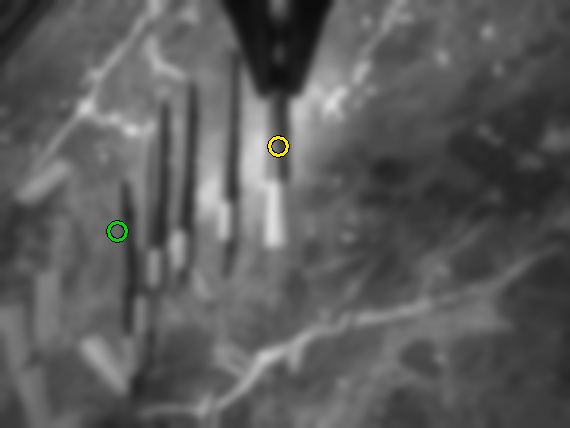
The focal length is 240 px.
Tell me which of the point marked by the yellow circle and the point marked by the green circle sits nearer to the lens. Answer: The point marked by the yellow circle
